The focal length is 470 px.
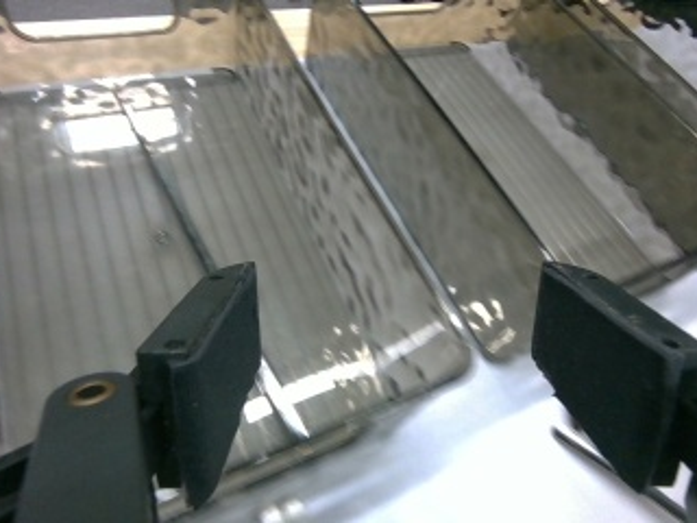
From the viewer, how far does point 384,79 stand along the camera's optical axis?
256 mm

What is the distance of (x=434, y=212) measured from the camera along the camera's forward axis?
0.247 metres

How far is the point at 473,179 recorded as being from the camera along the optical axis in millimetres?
211

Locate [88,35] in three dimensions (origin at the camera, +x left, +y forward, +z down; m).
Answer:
(0.150, 0.275, -0.130)

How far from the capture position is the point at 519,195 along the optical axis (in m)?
0.311

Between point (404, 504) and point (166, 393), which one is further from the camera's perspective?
point (404, 504)

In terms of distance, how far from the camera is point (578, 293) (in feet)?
0.276

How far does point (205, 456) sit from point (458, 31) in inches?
15.78

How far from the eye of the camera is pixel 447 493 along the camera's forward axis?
0.662ft

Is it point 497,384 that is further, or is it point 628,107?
point 628,107

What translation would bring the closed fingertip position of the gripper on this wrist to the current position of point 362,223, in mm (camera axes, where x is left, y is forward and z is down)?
(7, 89, -24)

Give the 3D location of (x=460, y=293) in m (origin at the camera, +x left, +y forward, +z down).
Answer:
(-0.058, 0.244, 0.016)

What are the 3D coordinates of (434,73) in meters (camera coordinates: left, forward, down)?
(-0.069, 0.372, -0.150)

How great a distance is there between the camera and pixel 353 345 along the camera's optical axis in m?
0.228

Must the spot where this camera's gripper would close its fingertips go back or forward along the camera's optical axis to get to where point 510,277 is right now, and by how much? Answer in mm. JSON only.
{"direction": "forward", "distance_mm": 92}

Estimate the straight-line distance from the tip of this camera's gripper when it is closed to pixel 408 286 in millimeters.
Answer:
67

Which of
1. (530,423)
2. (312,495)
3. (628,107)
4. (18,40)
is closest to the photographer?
(312,495)

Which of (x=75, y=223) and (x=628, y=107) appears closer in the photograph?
(x=75, y=223)

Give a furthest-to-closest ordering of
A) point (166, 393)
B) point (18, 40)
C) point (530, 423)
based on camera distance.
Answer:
point (18, 40), point (530, 423), point (166, 393)

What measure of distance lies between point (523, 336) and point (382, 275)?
0.233 feet

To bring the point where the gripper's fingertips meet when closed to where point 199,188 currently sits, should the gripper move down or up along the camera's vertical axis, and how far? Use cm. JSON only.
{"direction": "up", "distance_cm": 4.8}

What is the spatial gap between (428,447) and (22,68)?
0.300m

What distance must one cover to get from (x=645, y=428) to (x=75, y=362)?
207 millimetres

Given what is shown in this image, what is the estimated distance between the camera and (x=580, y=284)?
0.086 meters

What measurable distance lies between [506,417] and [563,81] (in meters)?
0.238

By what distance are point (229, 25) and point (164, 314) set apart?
0.614ft

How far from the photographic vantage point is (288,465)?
0.128m
